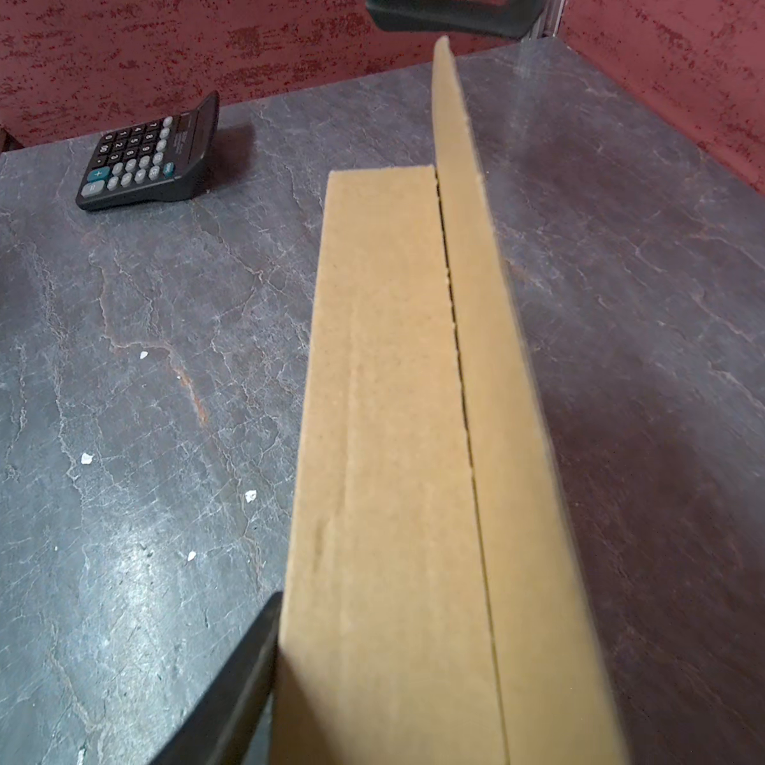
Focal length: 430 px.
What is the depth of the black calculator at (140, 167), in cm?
42.4
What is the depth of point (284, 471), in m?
0.274
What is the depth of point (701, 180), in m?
0.412
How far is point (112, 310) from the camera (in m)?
0.352
